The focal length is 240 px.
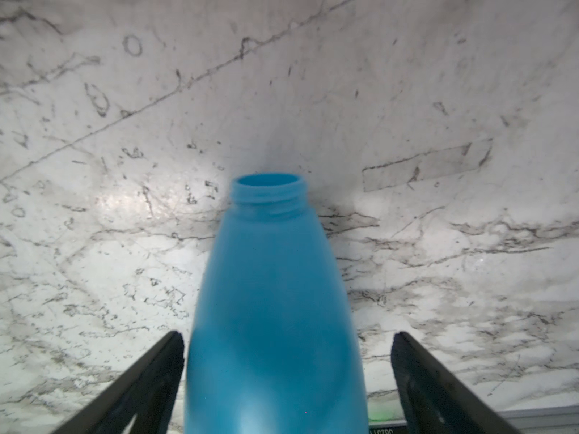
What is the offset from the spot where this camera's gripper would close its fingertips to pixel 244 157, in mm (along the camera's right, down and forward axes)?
(-19, -71, 3)

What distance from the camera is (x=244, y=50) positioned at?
3.20 inches

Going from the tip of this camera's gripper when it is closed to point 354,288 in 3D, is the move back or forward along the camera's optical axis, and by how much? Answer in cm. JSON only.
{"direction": "forward", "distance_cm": 4.6}

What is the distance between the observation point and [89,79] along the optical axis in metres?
0.08

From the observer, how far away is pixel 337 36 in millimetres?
81

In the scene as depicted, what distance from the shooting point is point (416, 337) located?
17.2 cm

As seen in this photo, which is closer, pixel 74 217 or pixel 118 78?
pixel 118 78

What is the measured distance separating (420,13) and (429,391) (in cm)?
11.4

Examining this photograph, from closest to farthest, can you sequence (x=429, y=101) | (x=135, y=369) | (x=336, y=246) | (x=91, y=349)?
(x=135, y=369) → (x=429, y=101) → (x=336, y=246) → (x=91, y=349)

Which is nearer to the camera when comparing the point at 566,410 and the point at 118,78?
the point at 118,78

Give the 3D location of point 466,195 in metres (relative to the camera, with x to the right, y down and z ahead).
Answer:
(0.087, -0.010, 0.118)

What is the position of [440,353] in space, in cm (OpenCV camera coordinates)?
(11.5, 9.6, 18.5)

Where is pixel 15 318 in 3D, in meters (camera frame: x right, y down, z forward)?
(-0.146, 0.051, 0.131)

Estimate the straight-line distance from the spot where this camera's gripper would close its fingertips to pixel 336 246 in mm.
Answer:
51

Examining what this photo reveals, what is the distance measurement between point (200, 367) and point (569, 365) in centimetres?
32.0

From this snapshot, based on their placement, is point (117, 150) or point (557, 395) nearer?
point (117, 150)

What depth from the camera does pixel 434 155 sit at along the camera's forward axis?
10.6cm

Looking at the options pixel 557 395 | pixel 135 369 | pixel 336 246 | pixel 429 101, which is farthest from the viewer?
pixel 557 395

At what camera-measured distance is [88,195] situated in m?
0.10

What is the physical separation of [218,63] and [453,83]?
0.09m

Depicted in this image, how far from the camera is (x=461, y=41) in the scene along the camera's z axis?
3.35 inches

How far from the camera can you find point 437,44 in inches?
3.35

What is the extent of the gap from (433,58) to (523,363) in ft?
0.83

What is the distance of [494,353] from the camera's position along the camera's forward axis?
0.19 meters

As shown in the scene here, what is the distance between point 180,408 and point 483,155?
25.0 centimetres

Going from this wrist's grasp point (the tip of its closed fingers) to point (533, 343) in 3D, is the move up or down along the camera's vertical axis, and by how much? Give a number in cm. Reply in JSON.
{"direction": "down", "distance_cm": 4.5}
